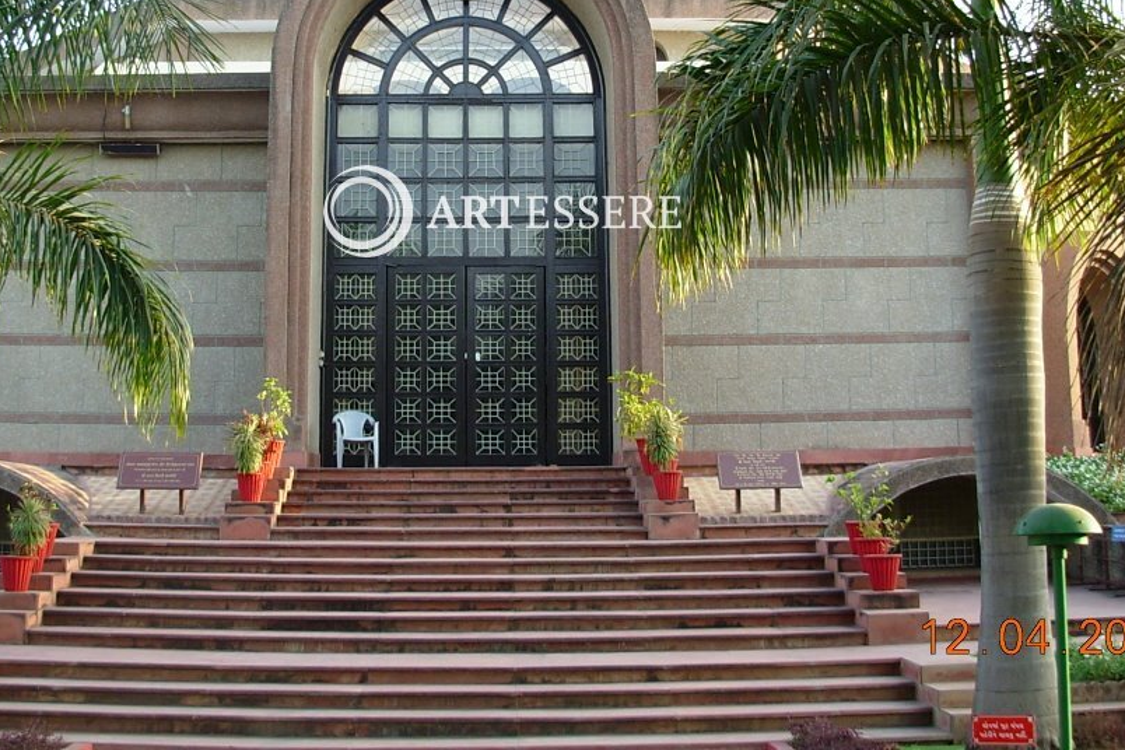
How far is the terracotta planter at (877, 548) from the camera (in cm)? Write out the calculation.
Edge pixels: (855, 554), (893, 541)
Actual size ≈ 34.5 cm
Size in pixels = √((893 − 855)² + (554 − 541)²) = 40 px
Focal length ≈ 1450 px
Distance from the camera = focal length × actual size ÷ size in pixels = 1450 × 34.5 ÷ 40 = 1250.6 cm
